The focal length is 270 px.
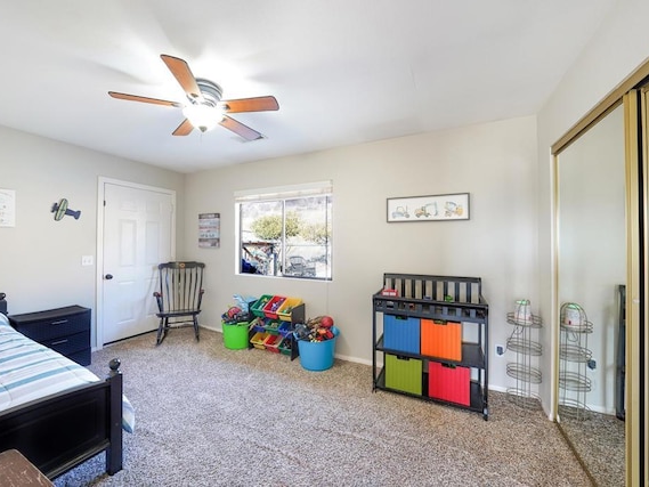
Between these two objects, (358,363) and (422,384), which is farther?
(358,363)

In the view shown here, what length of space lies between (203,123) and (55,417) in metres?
1.82

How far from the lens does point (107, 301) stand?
11.0ft

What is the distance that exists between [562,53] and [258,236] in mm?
3357

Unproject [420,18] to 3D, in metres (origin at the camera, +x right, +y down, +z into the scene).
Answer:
(0.48, -1.14, 1.42)

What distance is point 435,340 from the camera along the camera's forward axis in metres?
2.36

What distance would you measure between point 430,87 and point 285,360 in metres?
2.94

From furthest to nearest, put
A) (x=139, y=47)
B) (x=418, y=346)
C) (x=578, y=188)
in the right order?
(x=418, y=346) → (x=578, y=188) → (x=139, y=47)

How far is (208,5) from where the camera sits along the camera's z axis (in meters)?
1.29

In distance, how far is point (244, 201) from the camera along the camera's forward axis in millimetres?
3871

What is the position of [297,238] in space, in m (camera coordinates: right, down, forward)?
(-0.37, -0.06, 3.57)

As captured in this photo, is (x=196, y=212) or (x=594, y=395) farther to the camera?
(x=196, y=212)

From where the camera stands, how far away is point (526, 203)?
2470 mm

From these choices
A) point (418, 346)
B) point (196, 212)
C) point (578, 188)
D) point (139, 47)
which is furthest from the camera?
point (196, 212)

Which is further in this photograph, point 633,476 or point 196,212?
point 196,212

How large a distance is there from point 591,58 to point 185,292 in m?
4.79

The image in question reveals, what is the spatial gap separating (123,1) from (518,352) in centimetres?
358

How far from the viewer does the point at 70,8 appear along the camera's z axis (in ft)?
4.21

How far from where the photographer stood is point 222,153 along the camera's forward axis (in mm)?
3401

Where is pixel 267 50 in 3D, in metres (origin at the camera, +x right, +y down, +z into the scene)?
(-0.34, -1.14, 1.60)

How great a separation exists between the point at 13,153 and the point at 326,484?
3.98 m

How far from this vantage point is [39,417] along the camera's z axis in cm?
123

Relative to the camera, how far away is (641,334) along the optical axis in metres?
1.25
